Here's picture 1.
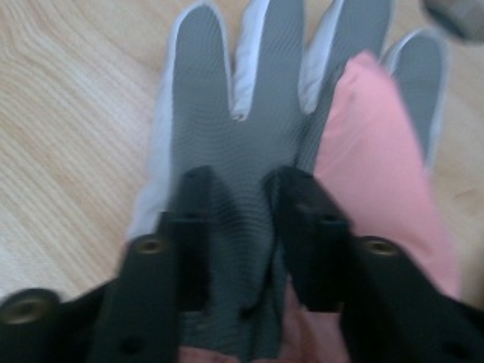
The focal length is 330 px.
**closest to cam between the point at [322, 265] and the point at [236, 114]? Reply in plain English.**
Between the point at [236, 114] and the point at [322, 265], the nearer to the camera turns out to be the point at [322, 265].

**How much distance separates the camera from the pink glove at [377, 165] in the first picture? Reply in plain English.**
From the lens, the pink glove at [377, 165] in the first picture is about 4.4 inches away.

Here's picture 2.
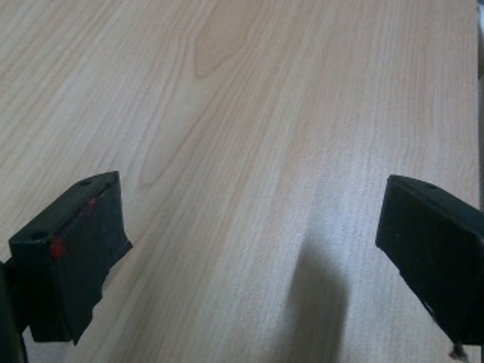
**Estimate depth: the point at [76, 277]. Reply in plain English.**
The camera sees the point at [76, 277] at a depth of 2.7 inches.

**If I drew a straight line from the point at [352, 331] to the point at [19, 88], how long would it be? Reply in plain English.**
Measured point to point, the point at [352, 331] and the point at [19, 88] are 6.3 inches apart.

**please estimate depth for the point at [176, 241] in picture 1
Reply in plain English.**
In camera coordinates, the point at [176, 241] in picture 1 has a depth of 2.8 inches.

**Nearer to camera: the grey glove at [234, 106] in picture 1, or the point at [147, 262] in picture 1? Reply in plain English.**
Of the grey glove at [234, 106] in picture 1 and the point at [147, 262] in picture 1, nearest the camera position is the point at [147, 262] in picture 1.

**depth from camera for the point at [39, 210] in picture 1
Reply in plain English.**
By my estimate, the point at [39, 210] in picture 1 is 4.3 inches from the camera.

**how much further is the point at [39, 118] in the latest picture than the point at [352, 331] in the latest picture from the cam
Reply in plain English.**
Taking the point at [352, 331] in the latest picture as the reference, the point at [39, 118] in the latest picture is farther away by 0.8 inches.

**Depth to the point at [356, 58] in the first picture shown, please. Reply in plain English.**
The point at [356, 58] in the first picture shown sits 4.8 inches from the camera.

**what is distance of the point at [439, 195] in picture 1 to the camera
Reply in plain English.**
The point at [439, 195] in picture 1 lies at roughly 6.2 inches from the camera.

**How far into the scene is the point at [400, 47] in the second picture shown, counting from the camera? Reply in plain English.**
Measured from the camera, the point at [400, 47] in the second picture shown is 6.8 inches away.

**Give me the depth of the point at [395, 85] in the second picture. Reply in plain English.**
The camera sees the point at [395, 85] in the second picture at a depth of 6.3 inches.

